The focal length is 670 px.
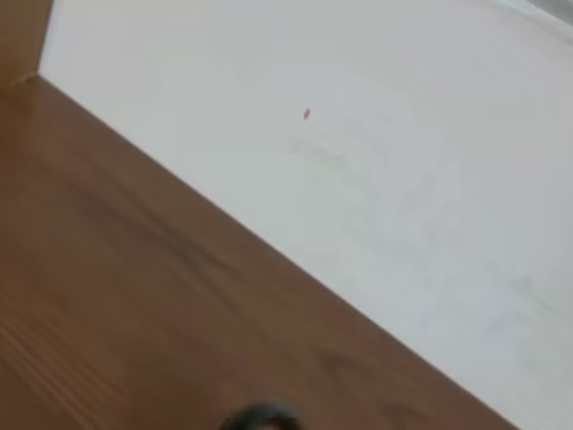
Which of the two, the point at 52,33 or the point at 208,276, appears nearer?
the point at 208,276

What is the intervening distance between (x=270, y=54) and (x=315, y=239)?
0.211m

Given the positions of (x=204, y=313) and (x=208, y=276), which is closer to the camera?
(x=204, y=313)

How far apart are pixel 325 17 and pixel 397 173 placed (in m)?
0.170

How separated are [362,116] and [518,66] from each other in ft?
0.494

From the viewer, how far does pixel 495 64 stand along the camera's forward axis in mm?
625

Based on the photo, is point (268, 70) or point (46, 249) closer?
point (46, 249)

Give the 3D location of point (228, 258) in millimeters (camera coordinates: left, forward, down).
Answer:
(67, 756, 50)

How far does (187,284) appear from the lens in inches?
27.42

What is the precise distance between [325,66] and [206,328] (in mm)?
288

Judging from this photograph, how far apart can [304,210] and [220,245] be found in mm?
104

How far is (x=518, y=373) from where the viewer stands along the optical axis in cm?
72.5

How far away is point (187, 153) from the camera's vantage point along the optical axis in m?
0.807

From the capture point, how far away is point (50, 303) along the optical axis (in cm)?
59.9

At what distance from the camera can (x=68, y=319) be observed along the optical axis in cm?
59.5

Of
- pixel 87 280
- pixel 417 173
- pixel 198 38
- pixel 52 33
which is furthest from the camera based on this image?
pixel 52 33

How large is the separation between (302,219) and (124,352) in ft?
0.884

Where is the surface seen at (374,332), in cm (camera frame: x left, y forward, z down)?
(-9.8, 76.7, 13.4)

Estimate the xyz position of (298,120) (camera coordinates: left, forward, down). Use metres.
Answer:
(-0.010, 0.728, -0.100)

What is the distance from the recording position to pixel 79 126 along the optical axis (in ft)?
2.695

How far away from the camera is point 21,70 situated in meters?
0.837

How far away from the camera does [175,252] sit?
727 mm

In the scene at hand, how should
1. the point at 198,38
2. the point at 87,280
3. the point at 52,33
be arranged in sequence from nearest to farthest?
the point at 87,280 → the point at 198,38 → the point at 52,33
